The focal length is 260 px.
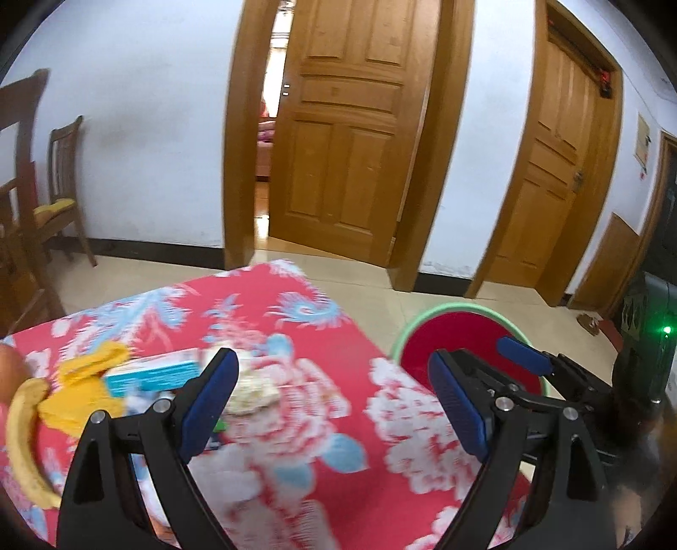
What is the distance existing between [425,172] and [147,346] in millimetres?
1190

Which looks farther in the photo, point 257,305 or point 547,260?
point 547,260

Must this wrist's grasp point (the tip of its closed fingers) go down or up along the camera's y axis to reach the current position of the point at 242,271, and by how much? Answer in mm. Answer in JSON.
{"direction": "up", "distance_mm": 46}

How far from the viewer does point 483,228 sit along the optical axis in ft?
3.892

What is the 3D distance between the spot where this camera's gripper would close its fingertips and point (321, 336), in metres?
0.154

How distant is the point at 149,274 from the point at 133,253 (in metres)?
0.237

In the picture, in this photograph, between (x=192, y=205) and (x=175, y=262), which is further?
(x=175, y=262)

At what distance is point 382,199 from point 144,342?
1.322 meters

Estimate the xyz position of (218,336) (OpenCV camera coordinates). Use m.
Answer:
(-0.126, 0.060, 0.255)

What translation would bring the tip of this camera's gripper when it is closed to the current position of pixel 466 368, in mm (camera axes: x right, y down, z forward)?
(81, 20, 8)

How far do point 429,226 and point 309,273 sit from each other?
26.48 inches

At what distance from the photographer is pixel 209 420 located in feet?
0.245

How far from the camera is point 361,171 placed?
4.297 feet

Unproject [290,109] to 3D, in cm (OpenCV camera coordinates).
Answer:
(-24.6, -94.8, 121.2)

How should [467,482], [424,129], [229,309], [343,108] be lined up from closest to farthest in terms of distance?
[467,482], [229,309], [424,129], [343,108]

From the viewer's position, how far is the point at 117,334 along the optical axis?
217mm

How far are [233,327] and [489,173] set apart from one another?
1.269 metres

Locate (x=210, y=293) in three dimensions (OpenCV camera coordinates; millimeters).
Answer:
(-162, 17, 309)

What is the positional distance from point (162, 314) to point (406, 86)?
1.358 m

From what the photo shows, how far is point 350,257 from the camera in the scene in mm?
1583

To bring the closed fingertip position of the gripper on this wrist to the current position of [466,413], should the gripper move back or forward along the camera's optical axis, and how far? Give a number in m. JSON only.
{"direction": "back", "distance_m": 0.062}

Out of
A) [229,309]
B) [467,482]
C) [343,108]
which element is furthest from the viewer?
[343,108]

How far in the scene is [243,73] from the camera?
759mm

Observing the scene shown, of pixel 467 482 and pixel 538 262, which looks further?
pixel 538 262

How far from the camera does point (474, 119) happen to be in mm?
869

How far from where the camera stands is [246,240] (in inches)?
51.56

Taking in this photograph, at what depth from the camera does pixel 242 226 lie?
121.3 cm
